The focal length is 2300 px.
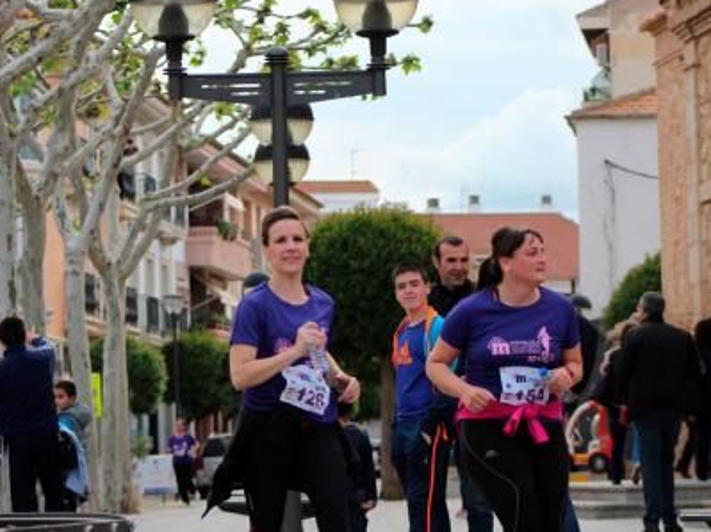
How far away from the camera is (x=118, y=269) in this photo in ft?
107

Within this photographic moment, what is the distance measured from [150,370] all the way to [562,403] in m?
54.7

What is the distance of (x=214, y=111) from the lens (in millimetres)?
31148

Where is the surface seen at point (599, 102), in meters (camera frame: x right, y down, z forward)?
(6.54, -4.39, 61.46)

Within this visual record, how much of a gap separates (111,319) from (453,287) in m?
20.7

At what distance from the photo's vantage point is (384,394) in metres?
33.4

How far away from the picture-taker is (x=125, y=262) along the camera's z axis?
110 feet

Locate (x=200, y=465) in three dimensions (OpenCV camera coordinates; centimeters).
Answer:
(-361, 465, 5372)

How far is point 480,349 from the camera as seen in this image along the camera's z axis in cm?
927

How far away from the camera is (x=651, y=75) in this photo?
6370 cm

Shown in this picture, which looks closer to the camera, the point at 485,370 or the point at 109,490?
the point at 485,370

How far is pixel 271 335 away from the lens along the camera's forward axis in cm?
884

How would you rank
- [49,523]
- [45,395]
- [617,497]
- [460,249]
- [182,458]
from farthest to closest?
[182,458] → [617,497] → [45,395] → [460,249] → [49,523]

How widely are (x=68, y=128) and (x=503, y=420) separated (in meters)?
15.3

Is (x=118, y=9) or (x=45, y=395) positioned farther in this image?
(x=118, y=9)

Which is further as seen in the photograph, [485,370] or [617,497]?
[617,497]

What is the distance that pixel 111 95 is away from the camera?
93.4 ft

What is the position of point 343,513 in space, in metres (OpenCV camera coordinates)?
(-0.05, 0.94, 8.78)

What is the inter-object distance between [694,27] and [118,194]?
45.4 feet

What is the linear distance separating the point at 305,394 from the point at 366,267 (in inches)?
1123

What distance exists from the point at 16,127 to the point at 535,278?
13665 mm

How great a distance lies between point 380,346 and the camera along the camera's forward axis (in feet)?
120

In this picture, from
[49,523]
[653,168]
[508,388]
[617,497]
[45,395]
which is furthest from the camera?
[653,168]
